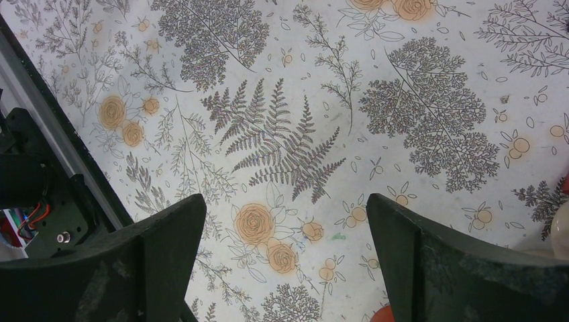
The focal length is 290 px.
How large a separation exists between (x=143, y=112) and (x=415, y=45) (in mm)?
282

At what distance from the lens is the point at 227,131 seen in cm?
29.0

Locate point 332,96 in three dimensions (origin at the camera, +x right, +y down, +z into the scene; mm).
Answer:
(41, -61, 260)

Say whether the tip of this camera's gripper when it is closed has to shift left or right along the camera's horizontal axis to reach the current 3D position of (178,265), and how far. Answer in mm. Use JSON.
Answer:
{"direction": "left", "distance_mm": 42}

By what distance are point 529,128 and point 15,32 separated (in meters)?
0.60

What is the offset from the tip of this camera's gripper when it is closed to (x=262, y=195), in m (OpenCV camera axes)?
(-0.023, 0.011, 0.127)

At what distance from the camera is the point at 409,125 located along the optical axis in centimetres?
24.1

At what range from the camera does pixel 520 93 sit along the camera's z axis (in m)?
0.22

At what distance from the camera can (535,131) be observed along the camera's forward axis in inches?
8.45

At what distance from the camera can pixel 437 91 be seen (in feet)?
0.77

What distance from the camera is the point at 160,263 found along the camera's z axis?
0.10 m

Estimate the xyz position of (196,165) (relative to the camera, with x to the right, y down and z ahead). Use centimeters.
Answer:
(-9.3, 0.1, 29.9)

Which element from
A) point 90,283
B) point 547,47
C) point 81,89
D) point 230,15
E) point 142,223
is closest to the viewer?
point 90,283

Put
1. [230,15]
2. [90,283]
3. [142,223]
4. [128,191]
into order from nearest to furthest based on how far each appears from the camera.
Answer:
[90,283] → [142,223] → [230,15] → [128,191]

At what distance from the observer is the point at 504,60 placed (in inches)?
8.73

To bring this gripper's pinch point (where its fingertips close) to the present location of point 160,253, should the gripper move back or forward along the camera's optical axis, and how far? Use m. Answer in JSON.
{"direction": "back", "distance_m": 0.051}

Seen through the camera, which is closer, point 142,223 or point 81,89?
point 142,223

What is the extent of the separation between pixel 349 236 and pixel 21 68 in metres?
0.47

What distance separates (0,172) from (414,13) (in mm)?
438

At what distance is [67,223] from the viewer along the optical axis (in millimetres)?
337

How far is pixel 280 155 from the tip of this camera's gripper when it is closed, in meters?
0.13

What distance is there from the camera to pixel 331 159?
259 millimetres

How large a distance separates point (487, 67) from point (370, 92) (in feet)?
0.29

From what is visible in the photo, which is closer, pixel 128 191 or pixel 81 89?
pixel 128 191

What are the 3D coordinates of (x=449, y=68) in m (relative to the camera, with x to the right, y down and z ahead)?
(0.132, -0.077, 0.233)

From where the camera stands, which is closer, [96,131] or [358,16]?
[358,16]

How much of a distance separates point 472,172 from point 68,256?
25.3cm
